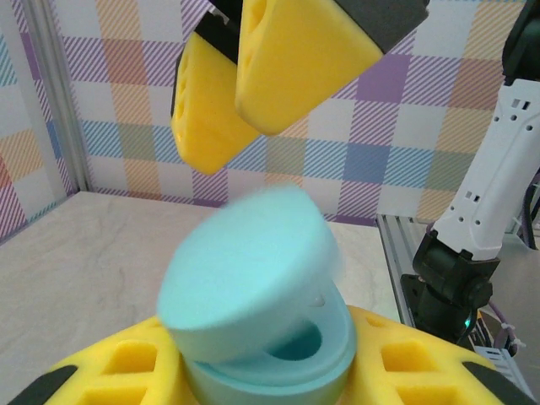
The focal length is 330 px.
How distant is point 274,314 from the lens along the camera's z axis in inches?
2.24

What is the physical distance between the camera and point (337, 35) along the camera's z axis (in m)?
0.082

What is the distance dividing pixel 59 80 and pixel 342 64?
816 millimetres

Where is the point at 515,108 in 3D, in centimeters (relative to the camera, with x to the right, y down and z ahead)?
(25.5, -9.7, 33.4)

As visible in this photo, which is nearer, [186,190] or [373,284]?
[373,284]

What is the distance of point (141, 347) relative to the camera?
0.068 m

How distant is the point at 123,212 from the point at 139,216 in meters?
0.043

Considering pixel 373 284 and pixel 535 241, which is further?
pixel 535 241

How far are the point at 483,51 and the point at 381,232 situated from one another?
377 mm

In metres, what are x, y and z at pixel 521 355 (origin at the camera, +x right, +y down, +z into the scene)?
(0.344, 0.204, 0.441)

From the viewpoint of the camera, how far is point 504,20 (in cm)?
55.7

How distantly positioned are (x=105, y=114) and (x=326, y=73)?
0.793m

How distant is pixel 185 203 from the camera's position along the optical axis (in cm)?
76.8

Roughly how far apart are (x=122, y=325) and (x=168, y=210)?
1.055 feet

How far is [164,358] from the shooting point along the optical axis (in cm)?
6.3

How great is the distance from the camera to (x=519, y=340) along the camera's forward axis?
45.3cm

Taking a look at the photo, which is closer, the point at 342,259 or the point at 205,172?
the point at 205,172

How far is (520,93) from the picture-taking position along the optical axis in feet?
1.085

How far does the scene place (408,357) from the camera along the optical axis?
6.7 centimetres

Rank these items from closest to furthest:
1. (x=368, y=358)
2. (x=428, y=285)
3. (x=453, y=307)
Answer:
(x=368, y=358), (x=453, y=307), (x=428, y=285)

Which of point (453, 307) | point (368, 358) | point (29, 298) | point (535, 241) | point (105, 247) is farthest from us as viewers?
point (535, 241)

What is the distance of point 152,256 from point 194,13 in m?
0.468

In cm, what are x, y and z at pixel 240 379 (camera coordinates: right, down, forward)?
(-0.4, 3.1, 5.8)
